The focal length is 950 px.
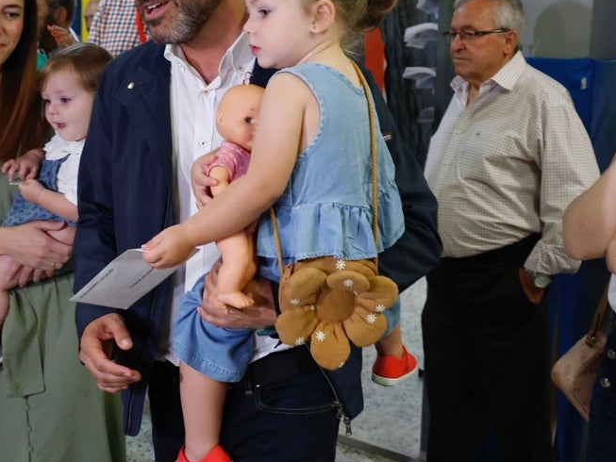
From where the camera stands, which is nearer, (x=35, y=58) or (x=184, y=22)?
(x=184, y=22)

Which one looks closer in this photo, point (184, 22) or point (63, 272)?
point (184, 22)

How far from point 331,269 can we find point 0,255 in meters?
1.07

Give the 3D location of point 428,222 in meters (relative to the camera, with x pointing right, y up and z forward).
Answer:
(0.21, 0.01, 1.69)

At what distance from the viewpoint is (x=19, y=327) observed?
2.25 m

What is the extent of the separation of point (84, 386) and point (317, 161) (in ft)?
3.68

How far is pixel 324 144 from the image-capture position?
145 centimetres

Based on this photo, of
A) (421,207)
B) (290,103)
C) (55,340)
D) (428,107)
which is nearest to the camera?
(290,103)

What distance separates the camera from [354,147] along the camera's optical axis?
58.0 inches

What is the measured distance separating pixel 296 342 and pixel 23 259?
0.98m

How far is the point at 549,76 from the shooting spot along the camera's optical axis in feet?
10.1

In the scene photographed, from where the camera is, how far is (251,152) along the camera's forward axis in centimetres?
148

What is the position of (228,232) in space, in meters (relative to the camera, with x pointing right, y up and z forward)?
(-0.12, 0.00, 1.45)

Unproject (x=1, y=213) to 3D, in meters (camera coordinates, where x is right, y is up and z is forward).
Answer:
(-0.74, 0.04, 2.27)

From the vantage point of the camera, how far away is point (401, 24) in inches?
155

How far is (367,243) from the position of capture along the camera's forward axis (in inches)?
58.3

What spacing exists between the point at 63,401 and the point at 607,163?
1962 mm

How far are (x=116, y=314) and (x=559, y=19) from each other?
2.11m

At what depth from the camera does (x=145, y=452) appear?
3.80 m

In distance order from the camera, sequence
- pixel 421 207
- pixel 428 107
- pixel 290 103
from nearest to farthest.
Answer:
1. pixel 290 103
2. pixel 421 207
3. pixel 428 107

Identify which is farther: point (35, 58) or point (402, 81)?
point (402, 81)

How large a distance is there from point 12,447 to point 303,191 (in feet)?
4.03

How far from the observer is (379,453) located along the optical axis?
12.5 ft
